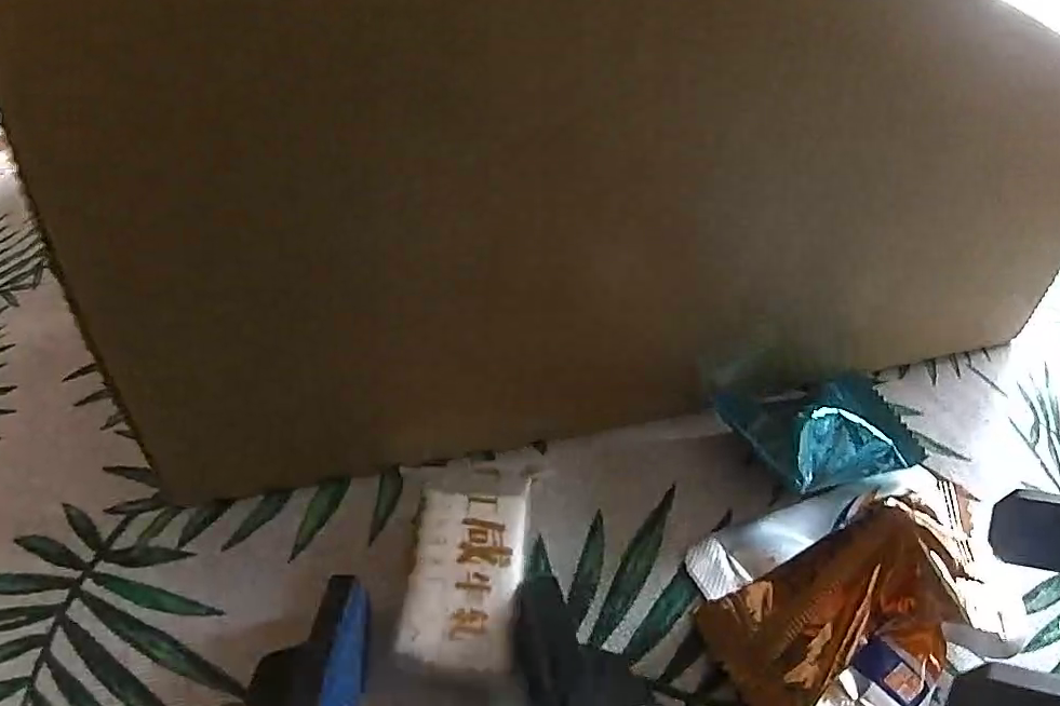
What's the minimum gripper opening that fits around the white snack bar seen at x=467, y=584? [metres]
0.020 m.
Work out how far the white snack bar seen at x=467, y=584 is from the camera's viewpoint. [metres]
0.117 m.
